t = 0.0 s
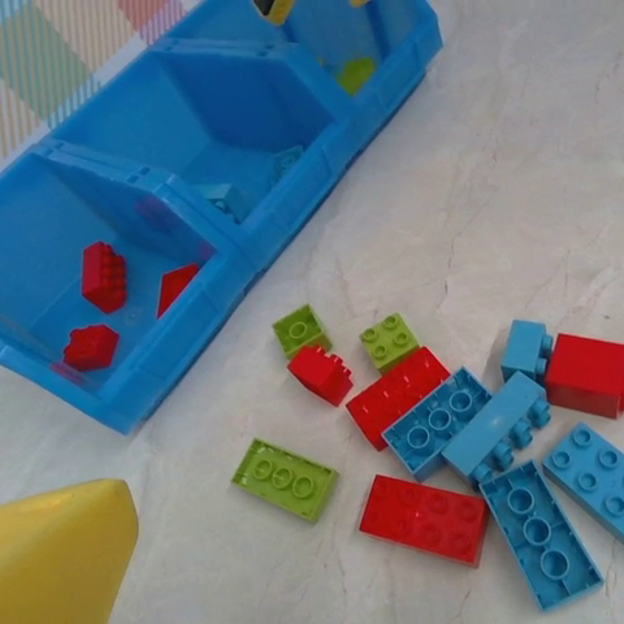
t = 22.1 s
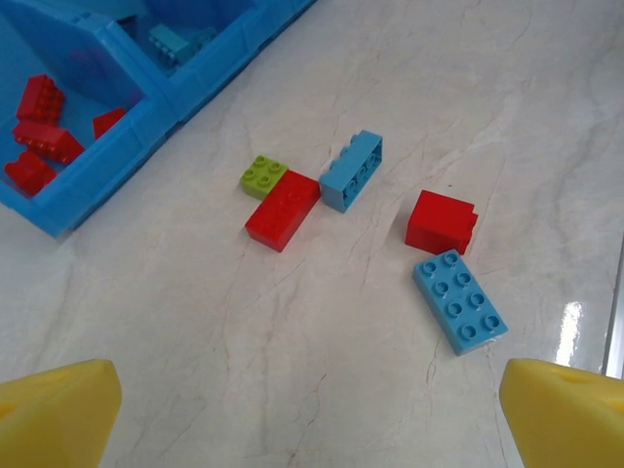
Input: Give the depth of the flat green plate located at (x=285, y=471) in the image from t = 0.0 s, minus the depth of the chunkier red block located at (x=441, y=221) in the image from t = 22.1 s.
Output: 5 centimeters
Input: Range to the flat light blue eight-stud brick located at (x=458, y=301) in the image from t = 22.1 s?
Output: Roughly 25 centimeters
